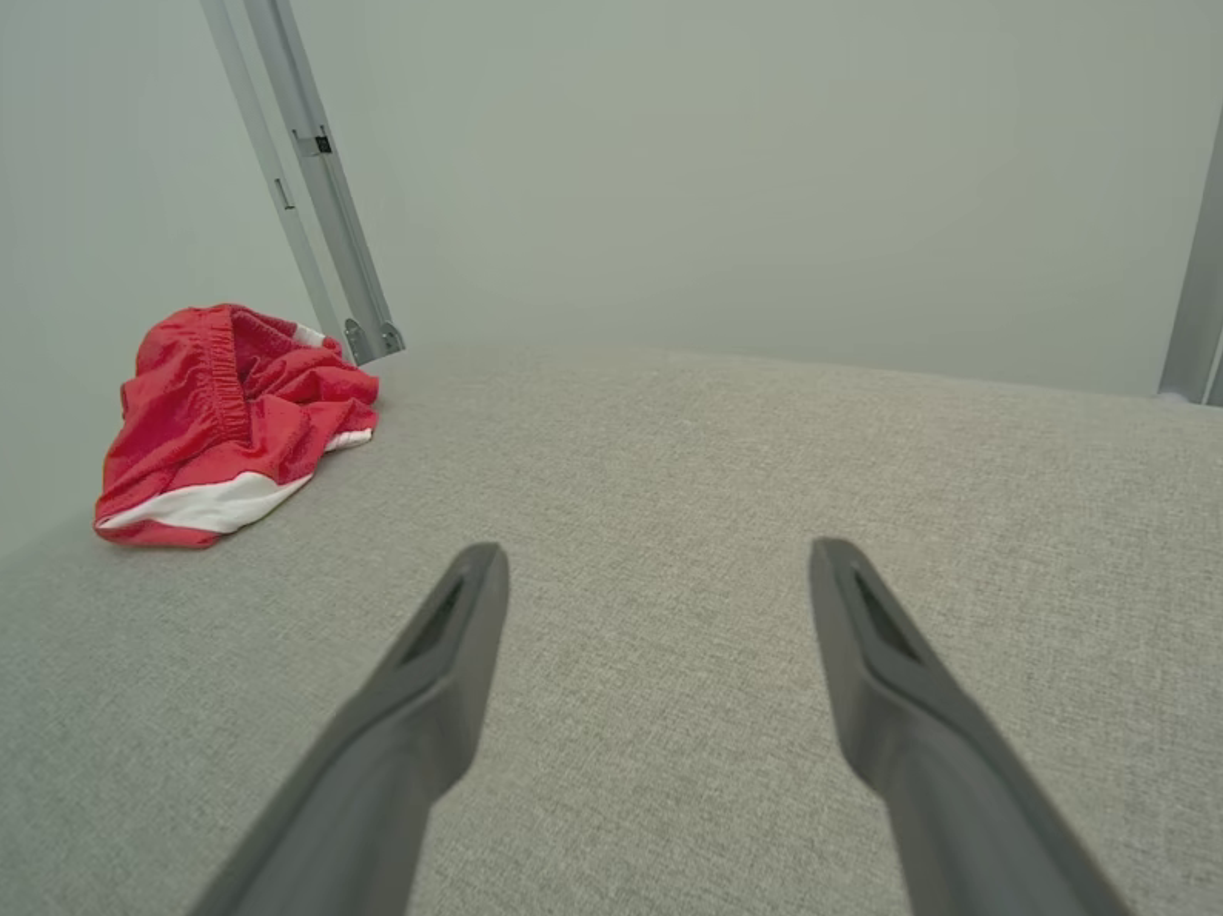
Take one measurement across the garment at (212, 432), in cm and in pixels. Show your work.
Actual size ≈ 11.9 cm
Edge pixels: (121, 411), (323, 458)
Apparent size = √((323 − 121)² + (458 − 411)²) = 207 px
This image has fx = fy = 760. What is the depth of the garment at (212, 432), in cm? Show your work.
Distance from the camera = focal length × actual size ÷ apparent size = 760 × 11.9 ÷ 207 = 43.7 cm
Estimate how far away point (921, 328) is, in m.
0.72
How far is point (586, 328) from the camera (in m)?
0.94
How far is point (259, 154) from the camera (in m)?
0.89
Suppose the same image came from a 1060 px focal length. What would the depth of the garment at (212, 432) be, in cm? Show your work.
Distance from the camera = focal length × actual size ÷ apparent size = 1060 × 11.9 ÷ 207 = 60.9 cm
